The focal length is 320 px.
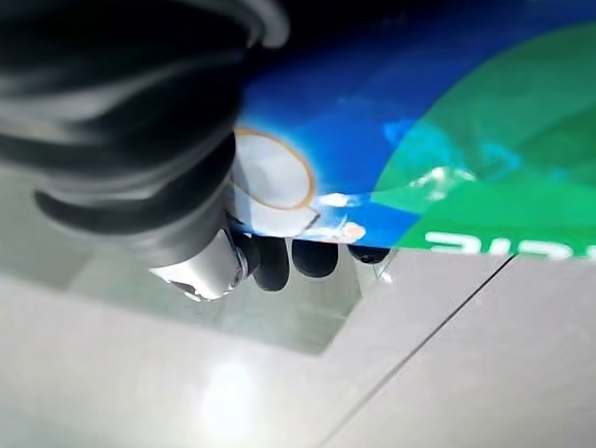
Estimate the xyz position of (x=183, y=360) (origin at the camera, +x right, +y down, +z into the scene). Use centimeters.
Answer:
(-25.3, 30.1, 69.0)

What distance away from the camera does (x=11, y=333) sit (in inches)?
24.03

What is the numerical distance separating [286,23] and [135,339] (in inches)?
28.26

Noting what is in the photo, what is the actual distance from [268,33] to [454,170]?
0.163 feet

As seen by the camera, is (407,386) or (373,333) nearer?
(373,333)

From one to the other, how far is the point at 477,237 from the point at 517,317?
72.1cm

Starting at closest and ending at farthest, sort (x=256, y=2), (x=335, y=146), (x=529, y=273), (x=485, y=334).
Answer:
(x=256, y=2) → (x=335, y=146) → (x=529, y=273) → (x=485, y=334)

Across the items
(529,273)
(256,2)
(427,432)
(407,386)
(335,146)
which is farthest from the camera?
(427,432)

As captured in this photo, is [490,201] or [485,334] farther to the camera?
[485,334]

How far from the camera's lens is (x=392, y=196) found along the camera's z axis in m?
0.09

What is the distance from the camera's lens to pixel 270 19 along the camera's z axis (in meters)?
0.07

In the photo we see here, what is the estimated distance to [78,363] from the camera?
671 millimetres

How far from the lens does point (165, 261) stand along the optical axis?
9.2 cm

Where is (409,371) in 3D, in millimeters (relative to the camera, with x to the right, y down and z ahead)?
(262, 345, 757)

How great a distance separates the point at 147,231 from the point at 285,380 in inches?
30.34

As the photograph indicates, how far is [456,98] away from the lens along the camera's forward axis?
0.07 m

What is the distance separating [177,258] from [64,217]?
0.03 metres

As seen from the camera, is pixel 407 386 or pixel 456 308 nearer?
pixel 456 308

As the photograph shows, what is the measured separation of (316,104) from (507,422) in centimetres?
113.8

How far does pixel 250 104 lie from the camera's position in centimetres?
8.7

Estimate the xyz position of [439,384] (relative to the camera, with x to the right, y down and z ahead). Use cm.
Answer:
(34.4, 39.0, 78.5)

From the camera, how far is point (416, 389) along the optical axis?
793 mm

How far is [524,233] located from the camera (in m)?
0.09
